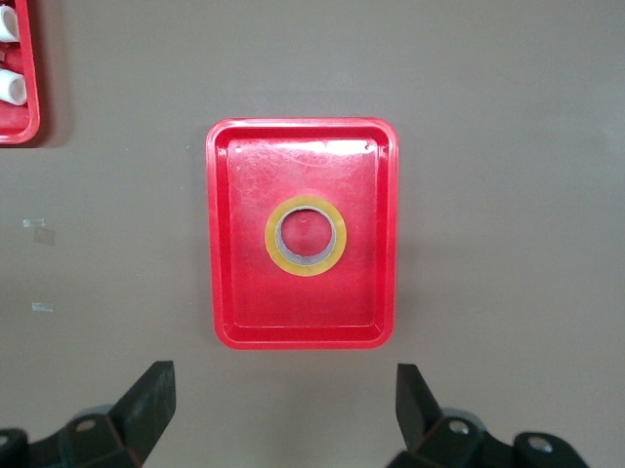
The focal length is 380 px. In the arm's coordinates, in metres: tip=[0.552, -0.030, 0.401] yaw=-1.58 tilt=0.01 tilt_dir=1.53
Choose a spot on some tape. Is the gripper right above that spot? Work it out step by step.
Tape: at (300, 265)
Spot straight below the gripper: (307, 244)
Offset right in the picture ~ -0.010 m
Offset up in the picture ~ -0.023 m
Picture right, in the arm's axes = (cos(yaw), sin(yaw)) = (cos(-1.58), sin(-1.58)) = (-0.009, -1.000)
Picture up, in the arm's axes = (-sin(yaw), cos(yaw)) = (1.000, -0.009)
Move = offset right * picture right + offset up * picture up = -0.010 * (-0.009, -1.000) + (-0.023) * (1.000, -0.009) = (-0.023, 0.010) m
Target = tip + move = (0.552, -0.030) + (-0.023, 0.010) = (0.529, -0.020) m
Length of the move = sqrt((-0.023)**2 + 0.010**2) = 0.025 m
Lined up (within 0.02 m)? 0.025 >= 0.02, so no
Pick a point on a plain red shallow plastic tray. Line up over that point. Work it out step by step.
Plain red shallow plastic tray: at (303, 189)
Spot straight below the gripper: (307, 244)
Offset right in the picture ~ -0.006 m
Offset up in the picture ~ 0.081 m
Picture right, in the arm's axes = (cos(yaw), sin(yaw)) = (cos(-1.58), sin(-1.58)) = (-0.009, -1.000)
Picture up, in the arm's axes = (-sin(yaw), cos(yaw)) = (1.000, -0.009)
Move = offset right * picture right + offset up * picture up = -0.006 * (-0.009, -1.000) + 0.081 * (1.000, -0.009) = (0.081, 0.005) m
Target = tip + move = (0.552, -0.030) + (0.081, 0.005) = (0.633, -0.025) m
Length of the move = sqrt(0.081**2 + 0.005**2) = 0.081 m
Lined up before moving (within 0.02 m)? 0.081 >= 0.02, so no
